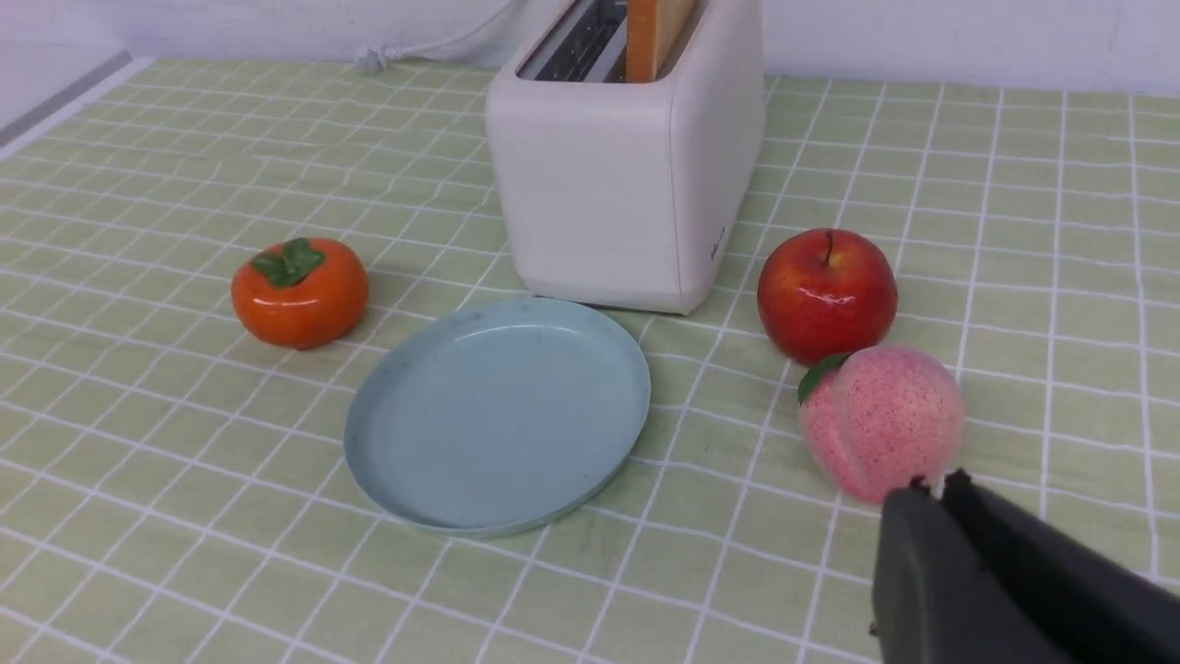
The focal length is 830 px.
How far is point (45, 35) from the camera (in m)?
1.182
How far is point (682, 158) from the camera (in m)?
0.469
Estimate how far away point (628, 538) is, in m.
0.452
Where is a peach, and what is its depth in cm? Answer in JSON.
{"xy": [880, 420], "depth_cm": 40.6}
